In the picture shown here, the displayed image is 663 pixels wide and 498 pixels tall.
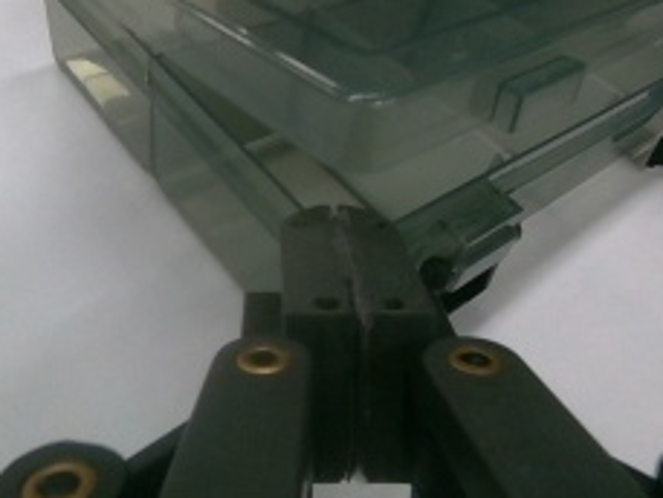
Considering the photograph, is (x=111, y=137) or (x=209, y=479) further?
(x=111, y=137)

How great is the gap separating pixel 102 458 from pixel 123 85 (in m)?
0.114

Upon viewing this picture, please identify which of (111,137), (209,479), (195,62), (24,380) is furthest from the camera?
(111,137)

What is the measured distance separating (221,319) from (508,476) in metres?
0.094

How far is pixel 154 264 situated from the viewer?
0.147 meters

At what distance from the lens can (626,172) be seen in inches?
8.33

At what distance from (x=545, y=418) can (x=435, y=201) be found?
56 mm

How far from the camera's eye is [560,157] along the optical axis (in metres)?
0.143

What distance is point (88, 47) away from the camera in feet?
0.520

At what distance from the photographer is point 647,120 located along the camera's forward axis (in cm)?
18.6

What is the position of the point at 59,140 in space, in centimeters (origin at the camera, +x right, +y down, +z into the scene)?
(-7.5, -3.0, 16.5)

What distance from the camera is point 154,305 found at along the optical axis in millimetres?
140

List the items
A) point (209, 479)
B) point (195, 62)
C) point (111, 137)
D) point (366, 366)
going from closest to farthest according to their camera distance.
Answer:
1. point (209, 479)
2. point (366, 366)
3. point (195, 62)
4. point (111, 137)

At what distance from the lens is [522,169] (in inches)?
5.43

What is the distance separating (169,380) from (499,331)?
0.080 meters

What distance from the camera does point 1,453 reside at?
11.3cm

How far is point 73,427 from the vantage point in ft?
0.390

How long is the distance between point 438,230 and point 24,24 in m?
0.161

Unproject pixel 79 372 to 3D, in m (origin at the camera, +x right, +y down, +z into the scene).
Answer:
(-0.052, 0.025, 0.126)

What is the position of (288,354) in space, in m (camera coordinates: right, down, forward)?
(-0.005, 0.012, 0.072)

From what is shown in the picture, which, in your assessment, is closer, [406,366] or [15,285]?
[406,366]

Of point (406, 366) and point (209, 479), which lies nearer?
point (209, 479)

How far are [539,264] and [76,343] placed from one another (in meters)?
0.120
